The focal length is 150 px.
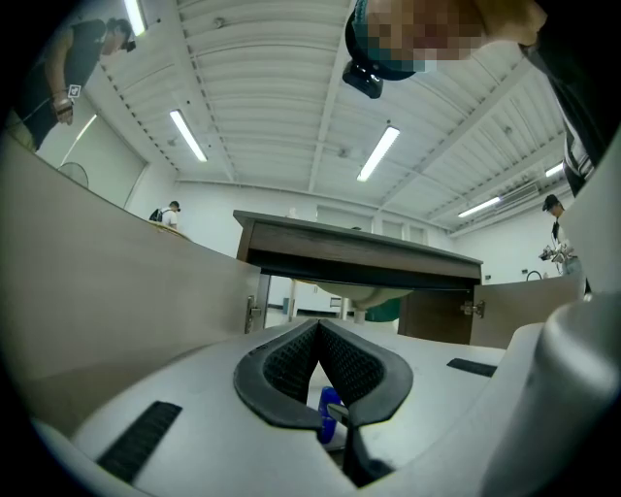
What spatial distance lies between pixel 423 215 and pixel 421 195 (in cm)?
97.2

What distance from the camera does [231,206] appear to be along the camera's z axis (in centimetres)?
314.3

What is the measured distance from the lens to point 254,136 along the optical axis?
2.066 metres

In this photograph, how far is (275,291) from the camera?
285.6 centimetres

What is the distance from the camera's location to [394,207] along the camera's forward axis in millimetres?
3513

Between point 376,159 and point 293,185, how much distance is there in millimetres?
1951

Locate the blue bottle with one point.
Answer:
(331, 398)

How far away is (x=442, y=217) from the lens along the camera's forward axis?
346.3cm

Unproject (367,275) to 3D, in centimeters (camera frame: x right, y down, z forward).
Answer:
(11.2, 5.7, 28.8)

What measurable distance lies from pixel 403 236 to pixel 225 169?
4.704 meters

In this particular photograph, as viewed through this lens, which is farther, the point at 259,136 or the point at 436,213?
the point at 436,213

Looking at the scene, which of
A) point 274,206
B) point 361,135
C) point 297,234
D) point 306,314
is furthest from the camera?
point 274,206

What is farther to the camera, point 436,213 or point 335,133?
point 436,213

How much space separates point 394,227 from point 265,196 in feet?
11.474

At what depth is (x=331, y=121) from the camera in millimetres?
1733

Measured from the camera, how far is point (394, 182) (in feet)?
9.017

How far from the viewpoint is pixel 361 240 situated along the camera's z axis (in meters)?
0.279

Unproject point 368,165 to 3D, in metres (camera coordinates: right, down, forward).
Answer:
(0.890, -1.328, 2.101)
